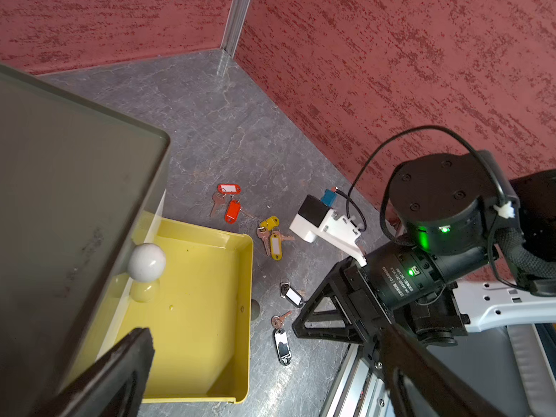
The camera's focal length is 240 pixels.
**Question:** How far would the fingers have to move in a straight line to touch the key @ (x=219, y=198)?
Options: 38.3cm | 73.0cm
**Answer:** 38.3cm

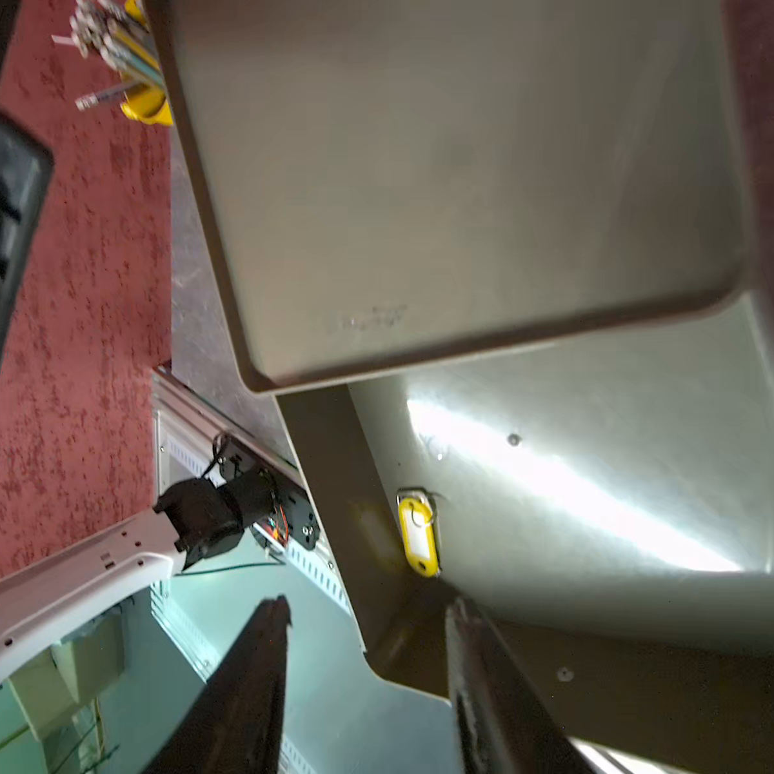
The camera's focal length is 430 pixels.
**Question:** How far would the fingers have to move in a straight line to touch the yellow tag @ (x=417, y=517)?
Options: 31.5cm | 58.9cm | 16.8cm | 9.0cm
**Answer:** 16.8cm

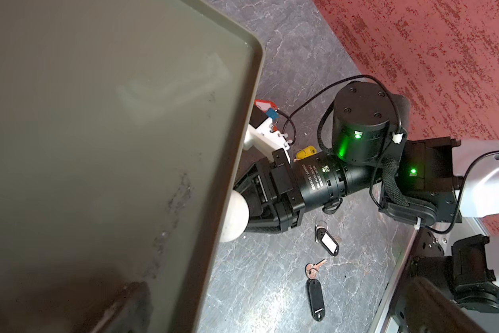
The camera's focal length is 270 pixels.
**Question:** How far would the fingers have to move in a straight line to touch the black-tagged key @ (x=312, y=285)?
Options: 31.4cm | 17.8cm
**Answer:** 31.4cm

